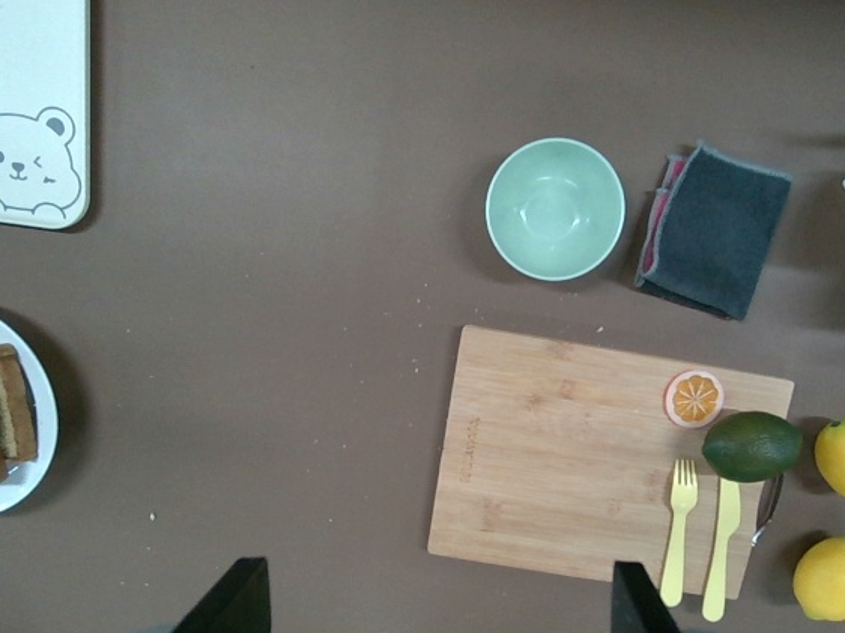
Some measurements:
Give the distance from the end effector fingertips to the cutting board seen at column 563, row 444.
Around 423 millimeters
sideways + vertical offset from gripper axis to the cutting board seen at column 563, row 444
Right: 92 millimeters; down: 68 millimeters
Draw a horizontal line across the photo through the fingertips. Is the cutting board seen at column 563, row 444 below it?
No
